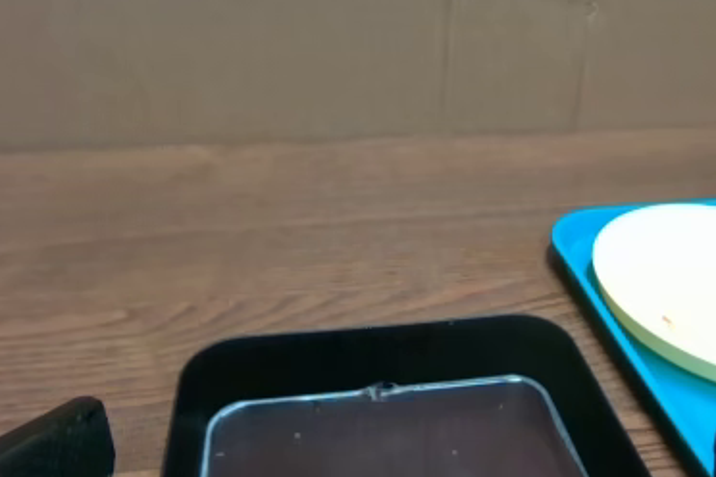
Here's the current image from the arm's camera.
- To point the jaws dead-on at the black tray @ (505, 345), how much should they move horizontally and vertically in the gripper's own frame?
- right by 1.8 inches, then down by 5.3 inches
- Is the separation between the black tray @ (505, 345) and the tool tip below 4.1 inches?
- no
